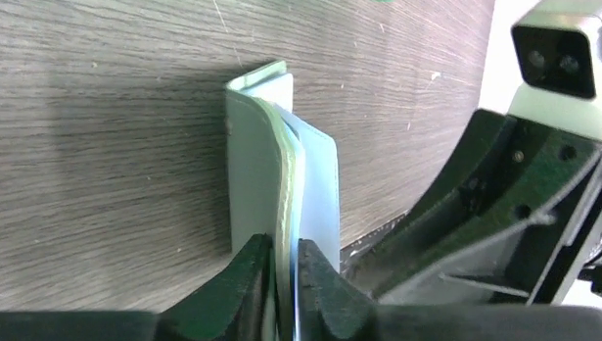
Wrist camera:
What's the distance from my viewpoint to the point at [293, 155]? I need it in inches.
5.4 in.
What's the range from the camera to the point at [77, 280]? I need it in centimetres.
15.0 cm.
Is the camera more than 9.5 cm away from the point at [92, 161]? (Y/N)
Y.
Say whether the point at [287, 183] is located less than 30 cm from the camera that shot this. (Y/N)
Y.
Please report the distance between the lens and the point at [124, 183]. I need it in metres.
0.162 m.
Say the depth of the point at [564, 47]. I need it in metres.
0.203 m.
